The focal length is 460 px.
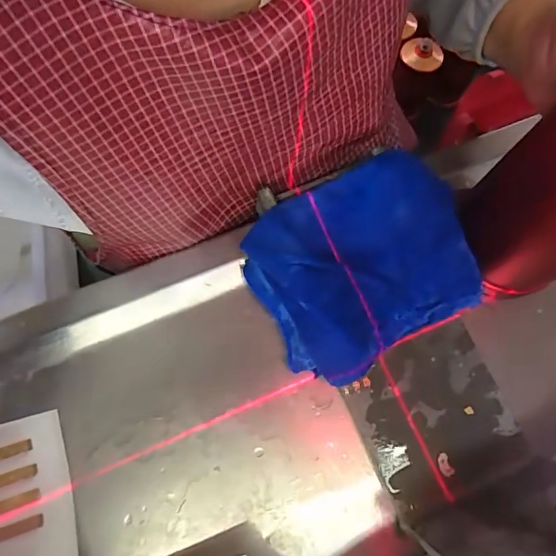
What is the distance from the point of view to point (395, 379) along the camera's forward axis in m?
0.319

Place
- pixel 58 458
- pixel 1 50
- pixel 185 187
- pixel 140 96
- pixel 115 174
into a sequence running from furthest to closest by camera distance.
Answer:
pixel 58 458 → pixel 185 187 → pixel 115 174 → pixel 140 96 → pixel 1 50

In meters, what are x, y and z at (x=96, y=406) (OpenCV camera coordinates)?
(-0.127, 0.090, 0.321)

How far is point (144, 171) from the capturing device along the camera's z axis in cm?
25.0

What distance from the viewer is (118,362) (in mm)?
331

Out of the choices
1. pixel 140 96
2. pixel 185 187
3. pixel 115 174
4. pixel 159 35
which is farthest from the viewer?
pixel 185 187

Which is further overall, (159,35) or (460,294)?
(460,294)

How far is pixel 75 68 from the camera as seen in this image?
0.191m

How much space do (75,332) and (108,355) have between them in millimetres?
29

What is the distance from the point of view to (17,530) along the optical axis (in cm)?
28.8

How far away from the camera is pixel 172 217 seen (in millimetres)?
295

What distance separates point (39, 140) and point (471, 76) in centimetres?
115.3

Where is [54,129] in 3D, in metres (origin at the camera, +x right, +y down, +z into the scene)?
(-0.101, -0.067, 0.205)

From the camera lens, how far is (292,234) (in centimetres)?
30.6

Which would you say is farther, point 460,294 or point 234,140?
point 460,294

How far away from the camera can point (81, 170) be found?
0.757 feet

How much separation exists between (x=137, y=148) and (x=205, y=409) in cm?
18.2

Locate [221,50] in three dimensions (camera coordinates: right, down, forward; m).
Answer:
(-0.025, -0.103, 0.204)

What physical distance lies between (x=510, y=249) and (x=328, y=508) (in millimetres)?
216

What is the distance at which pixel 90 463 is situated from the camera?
0.310 metres

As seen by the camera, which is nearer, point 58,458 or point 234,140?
point 234,140

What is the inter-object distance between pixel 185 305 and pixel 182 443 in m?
0.097

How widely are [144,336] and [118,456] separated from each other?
0.083 metres
